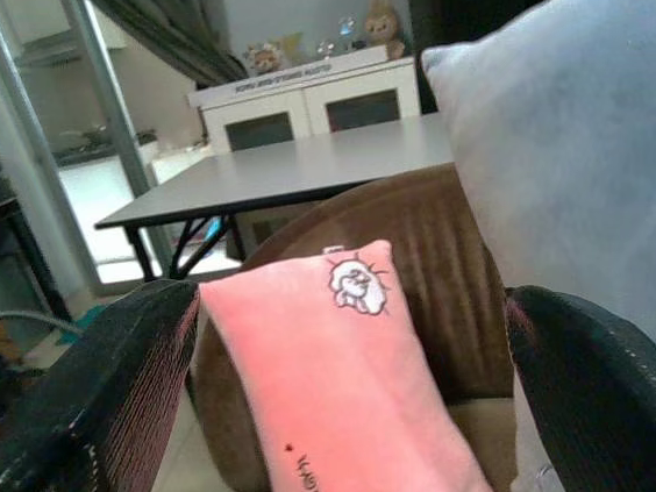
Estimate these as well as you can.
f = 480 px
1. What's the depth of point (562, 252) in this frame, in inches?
9
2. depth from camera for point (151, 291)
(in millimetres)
90
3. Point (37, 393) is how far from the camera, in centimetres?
6
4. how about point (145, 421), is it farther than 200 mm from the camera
no
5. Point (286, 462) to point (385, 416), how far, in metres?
0.12
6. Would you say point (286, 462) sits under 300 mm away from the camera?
no
